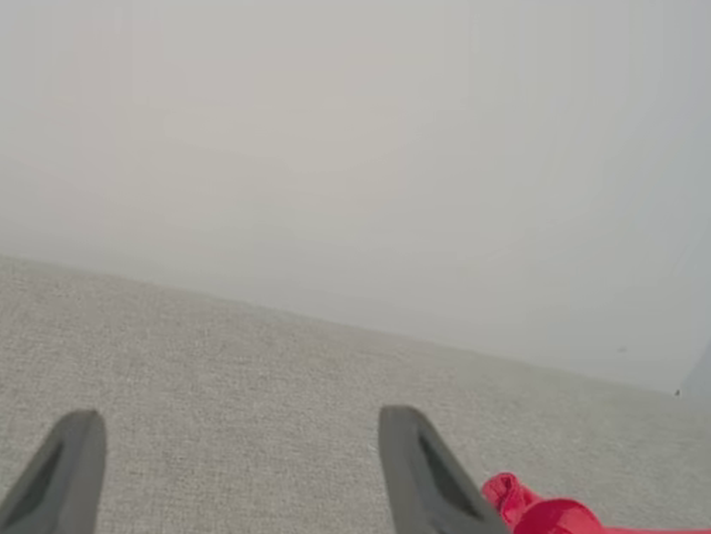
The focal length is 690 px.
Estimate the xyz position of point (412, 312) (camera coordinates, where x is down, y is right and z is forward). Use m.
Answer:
(0.051, 0.060, 0.756)

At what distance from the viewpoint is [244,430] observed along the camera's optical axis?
333 mm

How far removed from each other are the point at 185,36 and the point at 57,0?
0.108 meters

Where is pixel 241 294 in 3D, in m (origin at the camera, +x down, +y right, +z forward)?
(0.028, -0.115, 0.700)

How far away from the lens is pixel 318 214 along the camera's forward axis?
68.9cm

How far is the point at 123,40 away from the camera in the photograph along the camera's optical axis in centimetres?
59.1

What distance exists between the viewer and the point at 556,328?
804 millimetres

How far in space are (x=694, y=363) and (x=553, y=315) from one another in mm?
214

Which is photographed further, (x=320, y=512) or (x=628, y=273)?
(x=628, y=273)

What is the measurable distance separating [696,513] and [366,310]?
15.68 inches

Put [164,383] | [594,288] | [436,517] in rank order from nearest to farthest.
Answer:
[436,517] < [164,383] < [594,288]

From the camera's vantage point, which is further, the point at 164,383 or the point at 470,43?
the point at 470,43

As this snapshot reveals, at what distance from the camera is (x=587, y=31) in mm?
684

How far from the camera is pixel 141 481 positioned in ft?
0.916

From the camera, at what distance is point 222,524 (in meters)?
0.271

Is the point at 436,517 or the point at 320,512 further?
the point at 320,512

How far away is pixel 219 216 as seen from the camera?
66.7 cm

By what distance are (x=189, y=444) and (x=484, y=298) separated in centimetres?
50.7

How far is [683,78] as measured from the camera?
28.43 inches

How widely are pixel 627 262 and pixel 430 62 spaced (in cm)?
31.2

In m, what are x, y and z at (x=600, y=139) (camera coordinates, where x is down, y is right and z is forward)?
(-0.120, 0.233, 0.727)

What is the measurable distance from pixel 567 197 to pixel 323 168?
0.252 metres

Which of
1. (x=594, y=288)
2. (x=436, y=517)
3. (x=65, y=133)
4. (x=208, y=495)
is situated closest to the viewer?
(x=436, y=517)
